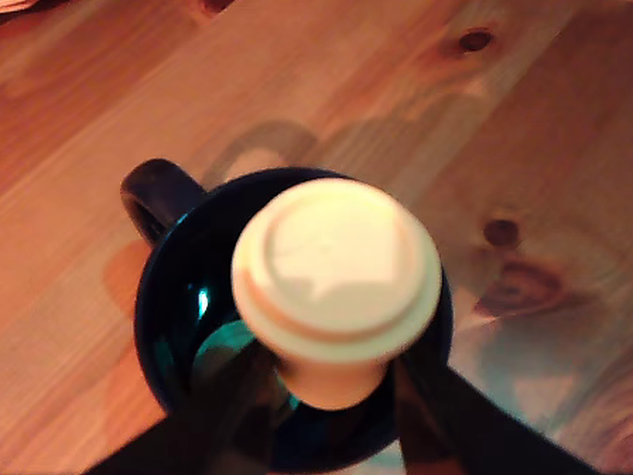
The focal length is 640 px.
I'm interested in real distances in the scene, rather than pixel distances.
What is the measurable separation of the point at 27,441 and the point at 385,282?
18.7 cm

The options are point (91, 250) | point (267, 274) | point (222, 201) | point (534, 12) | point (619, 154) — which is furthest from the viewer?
point (534, 12)

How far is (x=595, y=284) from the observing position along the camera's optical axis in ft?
0.909

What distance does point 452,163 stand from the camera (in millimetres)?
296

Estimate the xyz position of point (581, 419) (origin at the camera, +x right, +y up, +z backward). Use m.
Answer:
(0.102, -0.070, -0.255)

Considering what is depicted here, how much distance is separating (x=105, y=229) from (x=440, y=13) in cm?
20.0

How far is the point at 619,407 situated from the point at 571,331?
0.033 meters

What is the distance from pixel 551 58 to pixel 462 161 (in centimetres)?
7.9

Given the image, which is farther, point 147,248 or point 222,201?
point 147,248

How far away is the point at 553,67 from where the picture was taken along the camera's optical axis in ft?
1.052

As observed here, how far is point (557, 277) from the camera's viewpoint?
10.91 inches

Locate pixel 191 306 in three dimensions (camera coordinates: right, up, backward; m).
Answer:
(-0.037, -0.020, -0.192)

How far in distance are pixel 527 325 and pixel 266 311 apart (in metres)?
0.187

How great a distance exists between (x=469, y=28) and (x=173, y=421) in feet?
0.938

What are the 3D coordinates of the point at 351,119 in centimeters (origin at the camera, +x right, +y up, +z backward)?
(1.6, 5.6, -30.2)

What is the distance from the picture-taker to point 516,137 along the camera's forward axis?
30.3cm

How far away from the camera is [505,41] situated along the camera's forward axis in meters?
0.325

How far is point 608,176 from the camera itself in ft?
0.979

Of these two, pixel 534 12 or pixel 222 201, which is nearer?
pixel 222 201

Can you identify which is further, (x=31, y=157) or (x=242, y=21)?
(x=242, y=21)

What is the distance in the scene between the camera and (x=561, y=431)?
25.3cm

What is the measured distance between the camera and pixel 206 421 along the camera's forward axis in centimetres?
9.5

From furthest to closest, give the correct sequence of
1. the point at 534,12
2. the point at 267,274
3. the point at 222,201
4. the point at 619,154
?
1. the point at 534,12
2. the point at 619,154
3. the point at 222,201
4. the point at 267,274
